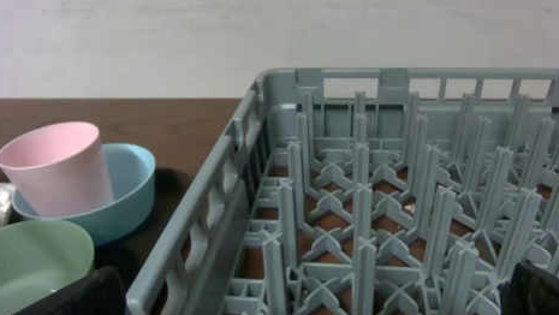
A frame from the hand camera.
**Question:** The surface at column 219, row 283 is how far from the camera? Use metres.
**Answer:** 0.271

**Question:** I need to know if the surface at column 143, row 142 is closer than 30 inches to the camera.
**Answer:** yes

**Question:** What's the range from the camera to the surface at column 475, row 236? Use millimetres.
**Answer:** 313

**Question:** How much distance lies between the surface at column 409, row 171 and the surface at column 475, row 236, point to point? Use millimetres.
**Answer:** 91

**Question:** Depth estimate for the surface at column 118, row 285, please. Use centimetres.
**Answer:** 9.7

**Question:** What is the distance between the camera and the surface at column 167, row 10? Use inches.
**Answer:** 23.0

